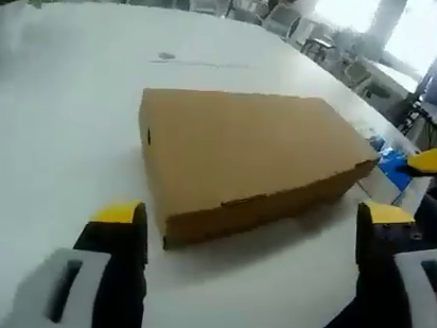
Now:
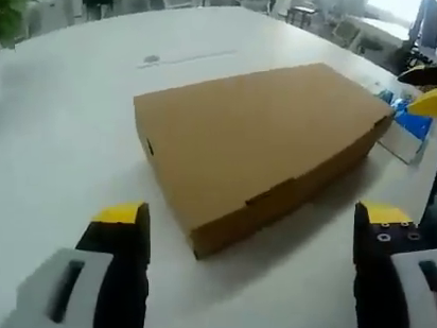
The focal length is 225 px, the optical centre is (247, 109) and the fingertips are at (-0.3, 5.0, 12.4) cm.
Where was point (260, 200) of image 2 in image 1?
[234, 205]
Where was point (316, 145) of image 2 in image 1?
[295, 171]
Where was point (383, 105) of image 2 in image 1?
[370, 150]
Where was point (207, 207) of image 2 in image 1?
[188, 199]
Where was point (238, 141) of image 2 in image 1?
[227, 151]
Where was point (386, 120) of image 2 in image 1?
[369, 164]
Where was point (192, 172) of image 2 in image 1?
[182, 167]
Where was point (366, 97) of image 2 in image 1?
[356, 139]
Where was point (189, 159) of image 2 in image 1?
[182, 155]
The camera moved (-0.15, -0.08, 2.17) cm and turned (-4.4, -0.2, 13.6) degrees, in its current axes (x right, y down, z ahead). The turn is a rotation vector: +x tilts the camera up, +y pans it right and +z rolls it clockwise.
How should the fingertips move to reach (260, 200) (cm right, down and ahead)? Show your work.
Match in image 1: (234, 205)
Lens distortion: too large to triangulate
Depth by eye ≈ 14.5 cm
Right of the camera ≈ 0.9 cm
Down from the camera ≈ 6.2 cm
From the fingertips = (right, down, depth) - fingertips = (0.9, 6.2, 14.5) - (-0.3, 5.0, 12.4) = (1.2, 1.2, 2.1) cm
Would the fingertips close on that exact spot? no
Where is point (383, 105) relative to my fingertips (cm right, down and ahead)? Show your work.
Match in image 1: (370, 150)
Lens distortion: too large to triangulate
Depth by eye ≈ 27.2 cm
Right of the camera ≈ 18.9 cm
Down from the camera ≈ -0.5 cm
From the fingertips = (right, down, depth) - fingertips = (18.9, -0.5, 27.2) - (-0.3, 5.0, 12.4) = (19.2, -5.5, 14.8) cm
Would the fingertips close on that exact spot? no
